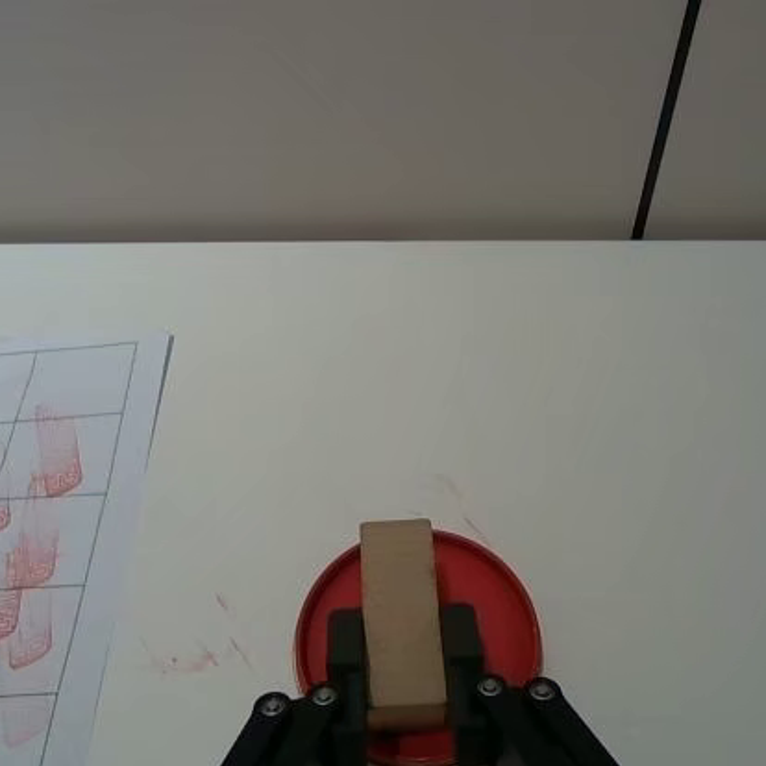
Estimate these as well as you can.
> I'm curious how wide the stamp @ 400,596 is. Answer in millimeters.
17
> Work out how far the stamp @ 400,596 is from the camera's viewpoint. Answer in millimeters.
173
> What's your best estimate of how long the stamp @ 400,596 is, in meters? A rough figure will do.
0.05
